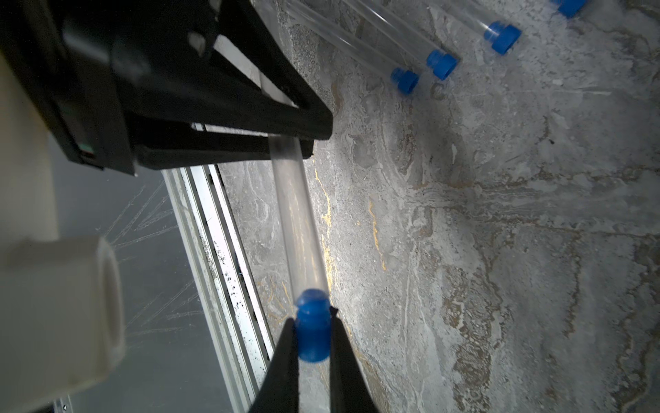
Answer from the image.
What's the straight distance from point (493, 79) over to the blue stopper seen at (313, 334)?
21.9 cm
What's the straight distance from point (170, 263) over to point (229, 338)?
12.7 cm
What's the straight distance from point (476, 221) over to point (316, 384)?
22.5 cm
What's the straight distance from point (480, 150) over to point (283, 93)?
16.8 cm
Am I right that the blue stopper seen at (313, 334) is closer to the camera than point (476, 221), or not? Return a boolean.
true
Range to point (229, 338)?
29.0 cm
